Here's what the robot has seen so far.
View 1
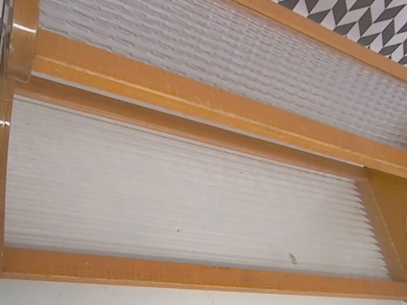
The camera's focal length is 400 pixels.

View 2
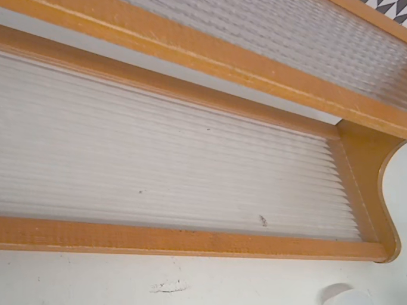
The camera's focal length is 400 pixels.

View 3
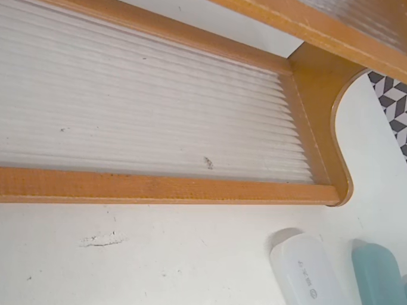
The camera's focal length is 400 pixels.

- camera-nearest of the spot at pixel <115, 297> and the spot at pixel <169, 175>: spot at pixel <115, 297>
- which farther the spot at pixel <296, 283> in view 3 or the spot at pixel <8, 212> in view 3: spot at pixel <296, 283> in view 3
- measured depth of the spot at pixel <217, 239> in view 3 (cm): 36.3
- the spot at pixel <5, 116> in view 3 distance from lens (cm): 27.6
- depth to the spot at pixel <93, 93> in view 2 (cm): 37.8
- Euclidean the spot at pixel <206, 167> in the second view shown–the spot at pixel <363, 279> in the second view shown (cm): 23.6
